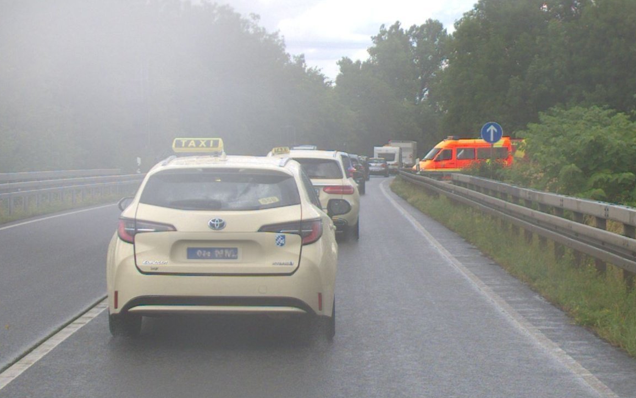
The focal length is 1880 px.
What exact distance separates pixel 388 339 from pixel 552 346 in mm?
1311

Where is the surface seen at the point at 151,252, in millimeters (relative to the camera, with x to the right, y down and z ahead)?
(-1195, 382, 13579)

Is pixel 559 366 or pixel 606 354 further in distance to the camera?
pixel 606 354

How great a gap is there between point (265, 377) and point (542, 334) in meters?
3.78

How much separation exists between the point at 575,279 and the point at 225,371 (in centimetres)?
901

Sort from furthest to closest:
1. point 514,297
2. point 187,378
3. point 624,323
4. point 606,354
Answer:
point 514,297
point 624,323
point 606,354
point 187,378

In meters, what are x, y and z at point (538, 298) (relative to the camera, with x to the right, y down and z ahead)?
(2.27, 1.01, 19.32)

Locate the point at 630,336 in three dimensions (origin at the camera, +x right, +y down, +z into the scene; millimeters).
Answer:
(2430, 1064, 14686)

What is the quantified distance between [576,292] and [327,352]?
6.00m

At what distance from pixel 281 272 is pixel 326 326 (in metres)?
0.58

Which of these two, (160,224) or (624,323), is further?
(624,323)

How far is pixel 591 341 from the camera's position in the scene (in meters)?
15.1

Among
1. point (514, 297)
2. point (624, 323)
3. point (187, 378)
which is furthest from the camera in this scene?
point (514, 297)

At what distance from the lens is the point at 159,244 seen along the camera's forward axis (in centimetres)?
1357

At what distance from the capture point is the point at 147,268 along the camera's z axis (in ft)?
44.5

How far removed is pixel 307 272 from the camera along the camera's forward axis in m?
13.6

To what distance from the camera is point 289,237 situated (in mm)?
13591

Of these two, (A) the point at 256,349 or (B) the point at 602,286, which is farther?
(B) the point at 602,286

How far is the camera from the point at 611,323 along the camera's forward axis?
16218 mm

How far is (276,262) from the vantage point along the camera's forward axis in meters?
13.6

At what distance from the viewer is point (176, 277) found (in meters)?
13.5

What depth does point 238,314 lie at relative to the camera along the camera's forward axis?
44.3 feet

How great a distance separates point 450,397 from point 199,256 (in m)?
2.59
